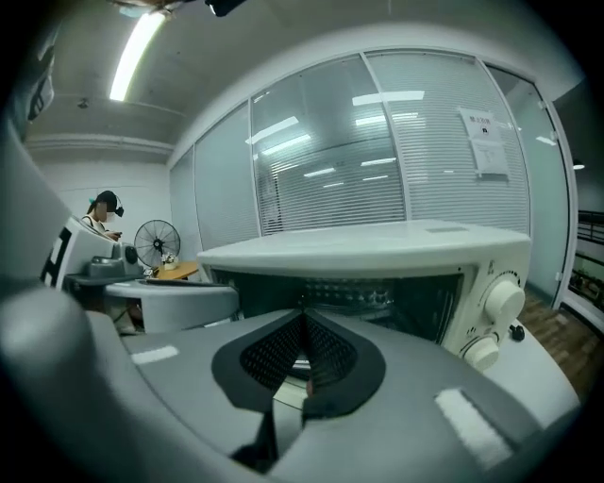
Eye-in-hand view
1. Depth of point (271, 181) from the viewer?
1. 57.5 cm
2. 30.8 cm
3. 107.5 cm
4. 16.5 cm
3.
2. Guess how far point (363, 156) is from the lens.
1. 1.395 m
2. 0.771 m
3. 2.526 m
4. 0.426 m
2.
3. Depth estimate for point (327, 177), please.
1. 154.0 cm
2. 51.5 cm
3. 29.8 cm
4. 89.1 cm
4.
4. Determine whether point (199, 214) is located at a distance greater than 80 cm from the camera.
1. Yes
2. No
1.
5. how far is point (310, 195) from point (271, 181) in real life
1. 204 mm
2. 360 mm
2.
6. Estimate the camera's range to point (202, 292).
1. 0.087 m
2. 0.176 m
1.
